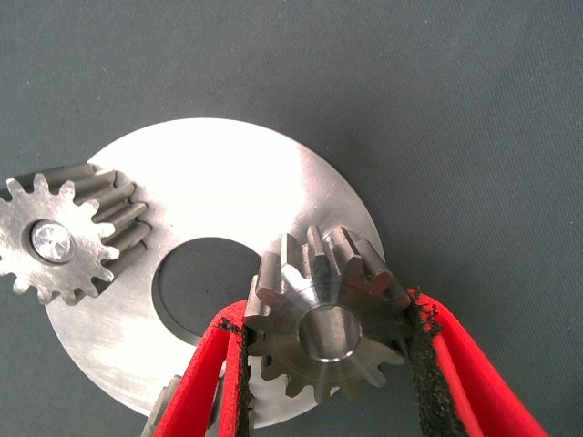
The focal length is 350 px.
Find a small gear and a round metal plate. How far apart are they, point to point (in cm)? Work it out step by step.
Small gear: at (71, 232), depth ≈ 10.2 cm
Round metal plate: at (235, 181), depth ≈ 12.6 cm
Gap in the image plane ≈ 4.7 cm
Depth gap = 12.6 - 10.2 = 2.4 cm
Straight-line distance = √(gap in the image plane² + depth gap²) = √(4.7² + 2.4²) = 5.3 cm
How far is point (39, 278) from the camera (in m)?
0.105
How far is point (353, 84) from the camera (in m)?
0.126
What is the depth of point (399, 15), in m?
0.120
